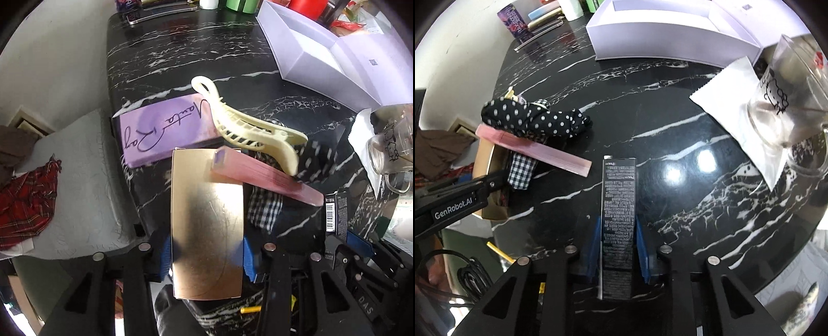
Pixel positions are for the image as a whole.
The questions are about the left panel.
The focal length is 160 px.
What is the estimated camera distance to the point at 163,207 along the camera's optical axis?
0.421ft

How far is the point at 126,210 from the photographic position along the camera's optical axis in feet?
1.377

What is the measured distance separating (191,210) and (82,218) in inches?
18.56

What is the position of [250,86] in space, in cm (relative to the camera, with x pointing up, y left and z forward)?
(9.6, -5.1, 16.4)

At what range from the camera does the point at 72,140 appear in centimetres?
40.4

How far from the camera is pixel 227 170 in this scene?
0.086 meters

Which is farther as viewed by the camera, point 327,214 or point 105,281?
point 327,214

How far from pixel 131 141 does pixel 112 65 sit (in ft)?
0.469

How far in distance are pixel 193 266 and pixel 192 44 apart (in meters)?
0.252

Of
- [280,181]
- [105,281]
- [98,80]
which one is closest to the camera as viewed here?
[105,281]

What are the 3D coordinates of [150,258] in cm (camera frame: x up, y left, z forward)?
(-4.6, 2.8, 6.8)

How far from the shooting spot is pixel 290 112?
162 mm

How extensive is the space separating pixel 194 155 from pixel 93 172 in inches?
17.66

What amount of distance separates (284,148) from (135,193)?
12.4 centimetres

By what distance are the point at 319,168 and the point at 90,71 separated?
630 mm

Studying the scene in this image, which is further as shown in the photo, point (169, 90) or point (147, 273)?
point (169, 90)

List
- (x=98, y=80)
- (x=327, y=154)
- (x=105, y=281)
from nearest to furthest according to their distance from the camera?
1. (x=105, y=281)
2. (x=327, y=154)
3. (x=98, y=80)

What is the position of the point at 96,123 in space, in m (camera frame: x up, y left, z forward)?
(0.155, 0.371, 0.432)

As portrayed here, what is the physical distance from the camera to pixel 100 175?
0.397 metres

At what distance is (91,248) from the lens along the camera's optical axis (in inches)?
13.59

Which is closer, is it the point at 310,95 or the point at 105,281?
the point at 105,281

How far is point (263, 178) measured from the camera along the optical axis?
0.094m

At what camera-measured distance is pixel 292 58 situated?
0.464 ft
